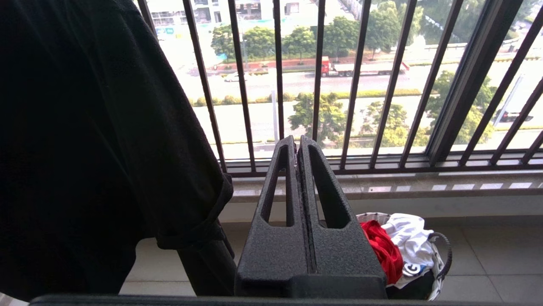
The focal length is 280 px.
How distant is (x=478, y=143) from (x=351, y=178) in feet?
1.764

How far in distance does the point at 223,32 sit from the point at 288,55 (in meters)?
0.207

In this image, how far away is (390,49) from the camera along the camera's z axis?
0.848 metres

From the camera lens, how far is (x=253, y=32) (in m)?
0.812

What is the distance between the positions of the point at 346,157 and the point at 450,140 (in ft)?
1.362

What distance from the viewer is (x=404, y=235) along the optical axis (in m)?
0.889

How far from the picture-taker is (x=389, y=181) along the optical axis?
1164 millimetres

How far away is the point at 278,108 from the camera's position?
3.230ft

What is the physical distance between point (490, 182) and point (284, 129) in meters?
0.884

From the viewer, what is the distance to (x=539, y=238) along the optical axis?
47.35 inches

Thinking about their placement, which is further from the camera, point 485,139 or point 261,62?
point 485,139

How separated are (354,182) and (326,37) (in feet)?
2.009

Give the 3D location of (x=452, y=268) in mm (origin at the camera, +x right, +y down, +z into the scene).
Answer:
(770, 466, 1145)

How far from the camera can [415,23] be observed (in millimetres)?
796

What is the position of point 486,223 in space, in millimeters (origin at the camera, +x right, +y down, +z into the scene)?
(1002, 303, 1259)

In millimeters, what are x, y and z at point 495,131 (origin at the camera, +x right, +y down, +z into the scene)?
(894, -104, 1078)

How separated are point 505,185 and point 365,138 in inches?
23.96

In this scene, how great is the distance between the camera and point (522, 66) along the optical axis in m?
0.888

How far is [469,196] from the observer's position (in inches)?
44.39

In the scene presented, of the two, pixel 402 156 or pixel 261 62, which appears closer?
pixel 261 62

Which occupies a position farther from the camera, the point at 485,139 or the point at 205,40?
the point at 485,139
